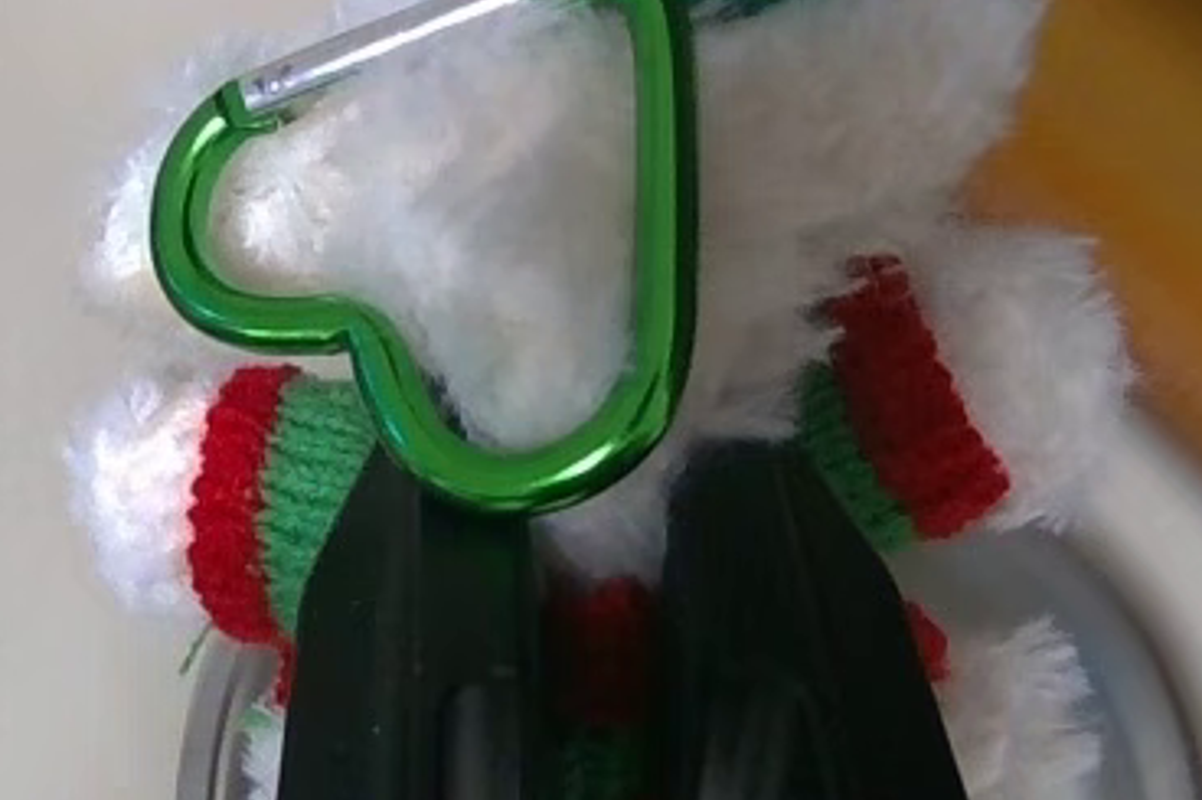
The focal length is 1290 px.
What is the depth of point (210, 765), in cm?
24.4
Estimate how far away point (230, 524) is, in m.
0.100
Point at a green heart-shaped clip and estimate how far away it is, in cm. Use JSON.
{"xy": [569, 468], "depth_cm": 8.1}
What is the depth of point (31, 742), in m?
0.246
